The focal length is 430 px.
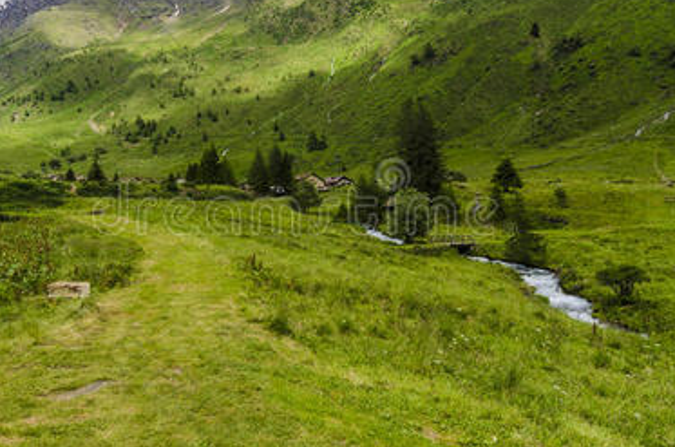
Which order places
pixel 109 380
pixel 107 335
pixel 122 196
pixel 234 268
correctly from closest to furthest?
pixel 109 380 → pixel 107 335 → pixel 234 268 → pixel 122 196

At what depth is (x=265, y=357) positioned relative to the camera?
13785 millimetres

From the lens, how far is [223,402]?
1024 centimetres

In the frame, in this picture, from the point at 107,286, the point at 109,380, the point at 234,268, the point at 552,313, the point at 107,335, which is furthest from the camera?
the point at 552,313

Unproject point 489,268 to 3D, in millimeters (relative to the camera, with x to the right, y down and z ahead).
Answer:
(17122, 5048, 51420)

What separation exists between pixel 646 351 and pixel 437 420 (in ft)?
63.3

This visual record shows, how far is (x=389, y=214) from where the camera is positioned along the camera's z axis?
75912 mm

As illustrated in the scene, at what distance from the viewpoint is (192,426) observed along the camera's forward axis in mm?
9193

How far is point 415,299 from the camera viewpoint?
25694 mm

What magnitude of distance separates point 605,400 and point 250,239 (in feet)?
99.1

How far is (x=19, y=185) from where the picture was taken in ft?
165

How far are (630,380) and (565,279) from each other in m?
31.4

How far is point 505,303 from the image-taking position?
104ft

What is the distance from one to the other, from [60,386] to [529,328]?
22553 mm

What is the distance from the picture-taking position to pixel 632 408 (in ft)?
49.4

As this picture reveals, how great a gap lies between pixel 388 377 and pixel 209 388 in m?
5.89

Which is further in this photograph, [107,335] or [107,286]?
[107,286]

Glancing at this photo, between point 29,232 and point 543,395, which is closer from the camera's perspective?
point 543,395

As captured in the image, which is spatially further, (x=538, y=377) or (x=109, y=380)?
(x=538, y=377)

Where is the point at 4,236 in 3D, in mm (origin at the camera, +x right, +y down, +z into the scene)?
(-20671, 785, 24997)

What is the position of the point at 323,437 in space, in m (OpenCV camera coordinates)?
(-0.37, 4.50, 9.41)

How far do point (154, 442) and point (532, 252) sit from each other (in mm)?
56450

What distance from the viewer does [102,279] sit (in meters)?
20.9
